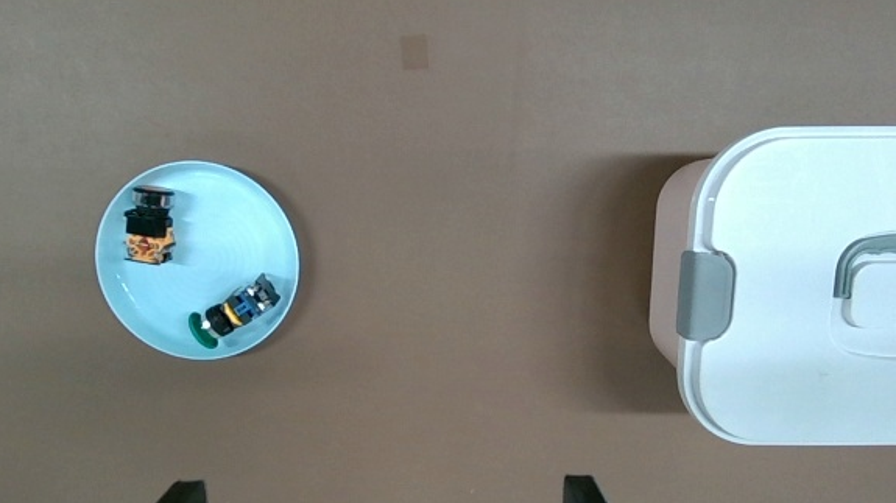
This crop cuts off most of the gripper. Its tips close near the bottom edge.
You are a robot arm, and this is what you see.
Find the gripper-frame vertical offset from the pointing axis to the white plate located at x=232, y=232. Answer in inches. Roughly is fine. up 2
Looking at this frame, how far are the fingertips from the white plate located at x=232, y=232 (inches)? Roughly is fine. 18
